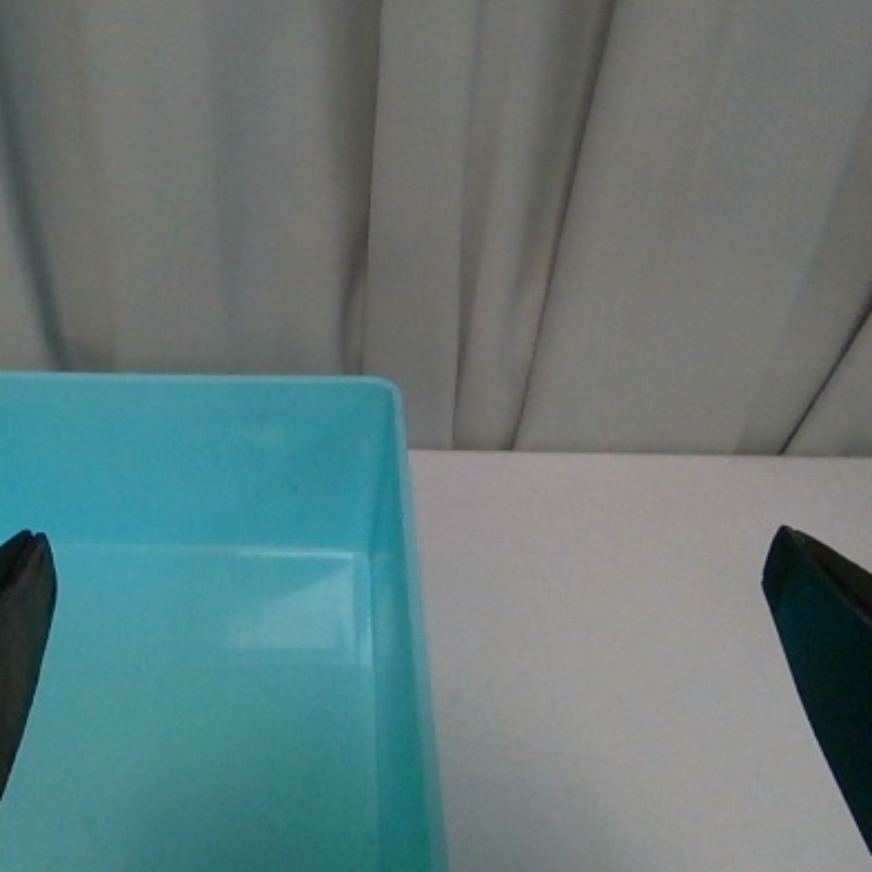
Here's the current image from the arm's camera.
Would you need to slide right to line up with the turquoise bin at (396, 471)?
Yes.

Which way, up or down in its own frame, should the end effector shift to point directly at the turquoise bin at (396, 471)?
Down.

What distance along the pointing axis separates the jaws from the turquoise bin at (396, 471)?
Approximately 22 cm.

